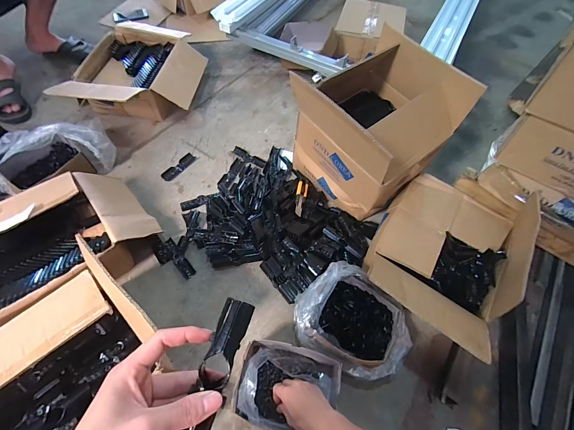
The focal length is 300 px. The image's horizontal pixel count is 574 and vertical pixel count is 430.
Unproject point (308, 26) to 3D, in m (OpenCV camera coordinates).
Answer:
(0.086, -0.744, 1.182)

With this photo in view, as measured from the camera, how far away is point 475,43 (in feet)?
5.075

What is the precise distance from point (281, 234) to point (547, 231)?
678mm

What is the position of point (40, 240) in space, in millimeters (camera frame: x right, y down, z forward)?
(-633, 67, 768)

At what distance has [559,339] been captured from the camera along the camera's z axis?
2.437 ft

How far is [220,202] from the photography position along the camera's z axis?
86.1cm

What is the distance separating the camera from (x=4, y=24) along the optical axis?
47.36 inches

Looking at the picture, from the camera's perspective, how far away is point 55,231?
0.779 meters

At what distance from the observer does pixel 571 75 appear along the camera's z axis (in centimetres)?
52.1

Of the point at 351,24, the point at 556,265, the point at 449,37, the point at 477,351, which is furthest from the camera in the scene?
the point at 351,24

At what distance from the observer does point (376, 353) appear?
68.1cm

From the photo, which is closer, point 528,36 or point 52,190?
point 52,190

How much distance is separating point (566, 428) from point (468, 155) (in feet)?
2.613

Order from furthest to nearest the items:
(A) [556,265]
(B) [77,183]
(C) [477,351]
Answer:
(A) [556,265], (B) [77,183], (C) [477,351]

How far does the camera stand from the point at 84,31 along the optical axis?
1.357m

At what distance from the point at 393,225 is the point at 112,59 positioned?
1198 mm

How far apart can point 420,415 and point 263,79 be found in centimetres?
124.1

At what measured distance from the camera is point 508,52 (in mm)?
1414

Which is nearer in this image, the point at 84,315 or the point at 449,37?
the point at 84,315

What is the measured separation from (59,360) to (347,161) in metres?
0.790

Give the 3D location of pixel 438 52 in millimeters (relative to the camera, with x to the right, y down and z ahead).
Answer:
(533, -573, 1054)

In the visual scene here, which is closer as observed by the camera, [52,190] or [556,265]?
[52,190]

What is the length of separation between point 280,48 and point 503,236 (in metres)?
0.997
